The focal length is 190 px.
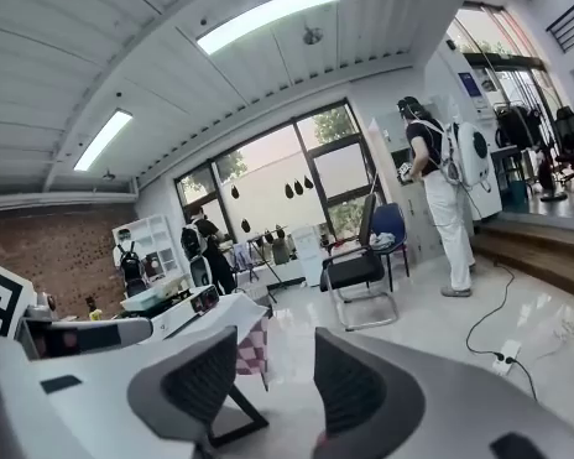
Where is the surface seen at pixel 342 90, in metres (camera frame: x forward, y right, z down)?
(2.566, 0.890, -2.192)

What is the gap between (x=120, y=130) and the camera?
1.93 meters

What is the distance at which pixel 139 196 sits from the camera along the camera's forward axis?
362.7 cm

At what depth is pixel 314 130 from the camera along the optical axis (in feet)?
9.89

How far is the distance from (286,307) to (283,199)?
1803mm

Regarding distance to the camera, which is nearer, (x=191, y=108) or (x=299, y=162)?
(x=191, y=108)

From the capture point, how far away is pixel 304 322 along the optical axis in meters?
1.76

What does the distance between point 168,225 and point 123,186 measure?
1.55m

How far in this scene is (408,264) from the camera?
219.8 cm

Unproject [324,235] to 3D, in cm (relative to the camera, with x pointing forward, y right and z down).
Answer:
(300.7, 61.2, 9.8)

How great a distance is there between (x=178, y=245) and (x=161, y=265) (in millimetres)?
528

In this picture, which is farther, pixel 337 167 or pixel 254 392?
pixel 337 167

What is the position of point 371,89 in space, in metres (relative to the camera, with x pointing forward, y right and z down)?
(2.446, 1.339, -2.182)

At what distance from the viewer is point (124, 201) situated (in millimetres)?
3322

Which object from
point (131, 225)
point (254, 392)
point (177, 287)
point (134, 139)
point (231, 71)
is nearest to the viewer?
point (177, 287)

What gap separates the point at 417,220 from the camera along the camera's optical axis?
2.08m

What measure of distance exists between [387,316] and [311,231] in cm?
143.0

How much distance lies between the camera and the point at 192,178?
3.61 meters

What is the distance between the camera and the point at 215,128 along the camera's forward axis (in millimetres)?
2928

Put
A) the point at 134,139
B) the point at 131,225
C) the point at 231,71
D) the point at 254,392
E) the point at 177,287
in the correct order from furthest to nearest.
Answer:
the point at 131,225
the point at 134,139
the point at 231,71
the point at 254,392
the point at 177,287

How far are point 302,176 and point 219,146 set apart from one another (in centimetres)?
160.9

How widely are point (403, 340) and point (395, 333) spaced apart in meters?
0.11
